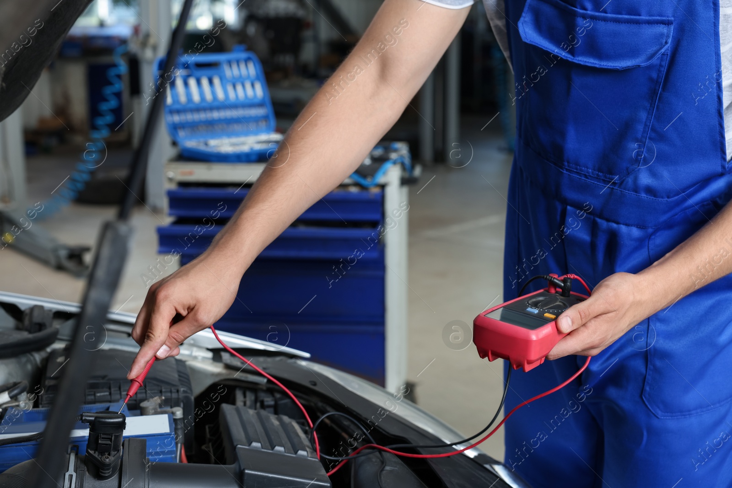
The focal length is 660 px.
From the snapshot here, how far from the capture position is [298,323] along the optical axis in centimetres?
211

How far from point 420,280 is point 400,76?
2.62 metres

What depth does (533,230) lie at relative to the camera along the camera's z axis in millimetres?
1015

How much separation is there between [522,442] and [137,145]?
2.95 ft

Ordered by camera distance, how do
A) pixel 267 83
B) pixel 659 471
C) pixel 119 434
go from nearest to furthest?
pixel 119 434 < pixel 659 471 < pixel 267 83

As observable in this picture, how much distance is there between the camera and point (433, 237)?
439 centimetres

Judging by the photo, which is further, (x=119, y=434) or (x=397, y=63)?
(x=397, y=63)

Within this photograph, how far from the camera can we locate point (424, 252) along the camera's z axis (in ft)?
13.4

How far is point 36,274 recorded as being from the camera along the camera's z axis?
3627 millimetres

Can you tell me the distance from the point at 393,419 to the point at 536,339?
1.42ft

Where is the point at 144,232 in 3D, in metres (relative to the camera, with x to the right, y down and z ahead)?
(-1.48, -0.08, 4.45)

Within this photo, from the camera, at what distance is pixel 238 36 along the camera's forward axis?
802 centimetres

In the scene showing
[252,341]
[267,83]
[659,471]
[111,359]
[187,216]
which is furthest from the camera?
[267,83]

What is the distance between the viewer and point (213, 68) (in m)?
2.38

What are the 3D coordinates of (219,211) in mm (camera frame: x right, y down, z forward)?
(-447, -98, 2025)

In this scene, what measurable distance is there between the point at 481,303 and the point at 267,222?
2486mm

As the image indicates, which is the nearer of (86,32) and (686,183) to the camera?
(686,183)

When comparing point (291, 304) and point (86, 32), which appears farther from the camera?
point (86, 32)

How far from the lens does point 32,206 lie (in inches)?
184

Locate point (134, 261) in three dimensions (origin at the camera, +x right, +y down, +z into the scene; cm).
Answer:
(-135, 10, 387)

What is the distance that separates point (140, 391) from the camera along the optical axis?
3.32 feet

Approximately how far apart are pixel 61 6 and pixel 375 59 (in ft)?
1.49

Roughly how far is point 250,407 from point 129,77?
422 cm
